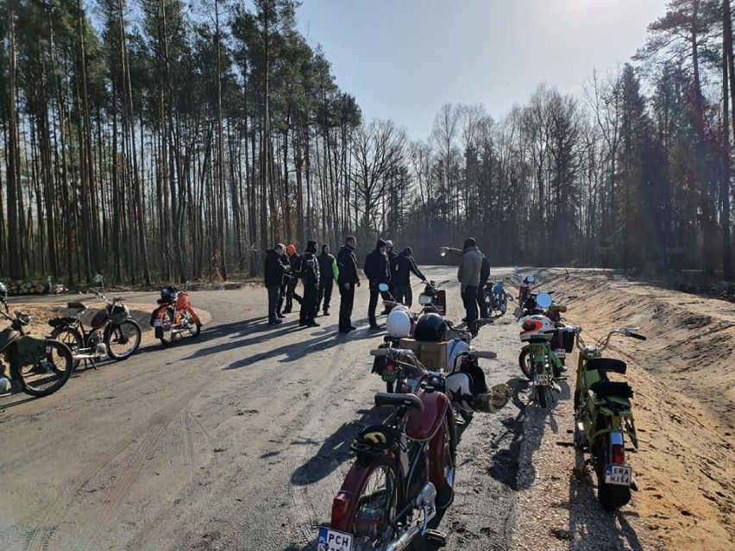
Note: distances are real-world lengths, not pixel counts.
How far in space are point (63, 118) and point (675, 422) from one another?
30.3 m

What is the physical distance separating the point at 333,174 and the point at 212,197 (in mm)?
14211

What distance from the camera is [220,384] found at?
650cm

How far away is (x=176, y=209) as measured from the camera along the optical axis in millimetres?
28062

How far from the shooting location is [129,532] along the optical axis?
10.2ft

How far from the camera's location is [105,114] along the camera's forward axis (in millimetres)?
27359

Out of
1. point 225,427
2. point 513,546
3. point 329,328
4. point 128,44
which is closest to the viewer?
point 513,546

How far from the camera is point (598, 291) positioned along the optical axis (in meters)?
18.5

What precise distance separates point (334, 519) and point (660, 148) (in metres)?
35.6

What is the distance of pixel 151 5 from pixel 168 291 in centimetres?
1978

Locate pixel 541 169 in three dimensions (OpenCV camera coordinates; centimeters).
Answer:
(1865, -1139, 4972)

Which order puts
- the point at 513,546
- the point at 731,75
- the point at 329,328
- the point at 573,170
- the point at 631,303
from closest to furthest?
the point at 513,546, the point at 329,328, the point at 631,303, the point at 731,75, the point at 573,170

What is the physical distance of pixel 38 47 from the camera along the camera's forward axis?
71.3 feet

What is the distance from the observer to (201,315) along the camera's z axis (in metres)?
12.8

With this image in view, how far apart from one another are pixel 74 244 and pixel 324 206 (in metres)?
22.0

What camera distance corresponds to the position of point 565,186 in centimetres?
4778

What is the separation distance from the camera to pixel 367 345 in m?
8.93

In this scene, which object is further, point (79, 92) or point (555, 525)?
point (79, 92)

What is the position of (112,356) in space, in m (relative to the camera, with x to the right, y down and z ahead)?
(-4.47, 1.42, 8.13)

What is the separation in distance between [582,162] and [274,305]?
44.7 meters

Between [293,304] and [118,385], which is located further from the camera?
[293,304]

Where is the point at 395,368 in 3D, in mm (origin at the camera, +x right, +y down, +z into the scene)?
(253, 840, 4176)

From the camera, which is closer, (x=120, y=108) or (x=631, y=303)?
(x=631, y=303)
